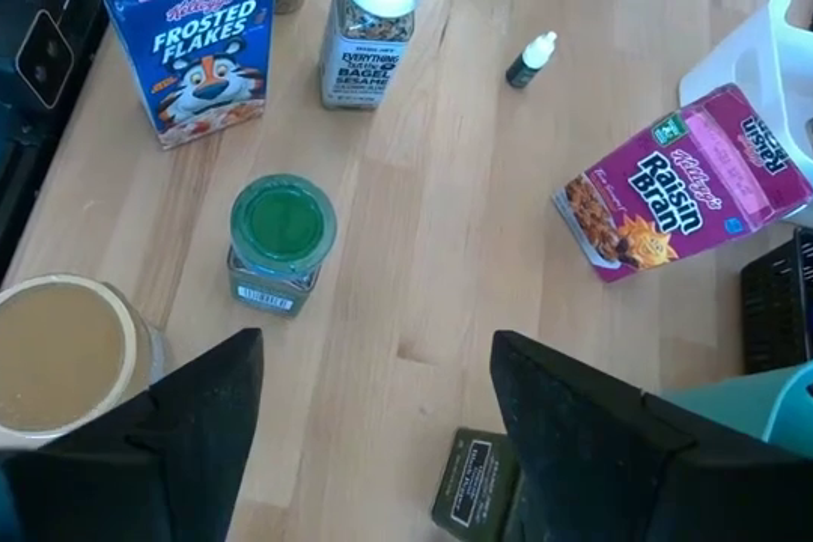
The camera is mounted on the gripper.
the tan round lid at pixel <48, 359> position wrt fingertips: left: 11 cm, down: 3 cm, forward: 5 cm
